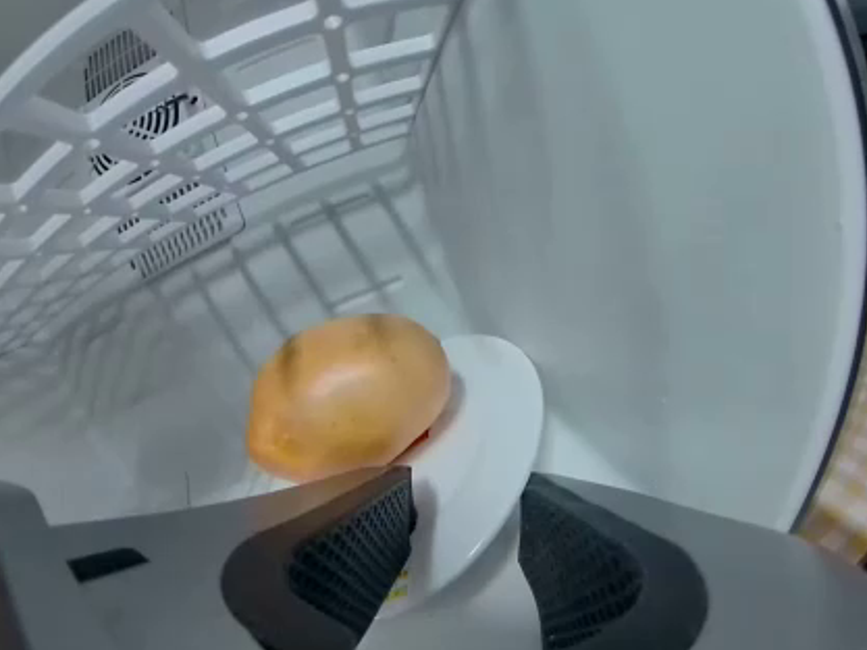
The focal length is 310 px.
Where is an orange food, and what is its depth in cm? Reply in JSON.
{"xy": [344, 397], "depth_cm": 10.6}
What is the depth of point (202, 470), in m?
0.198
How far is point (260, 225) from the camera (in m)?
0.185
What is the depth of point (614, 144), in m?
0.050
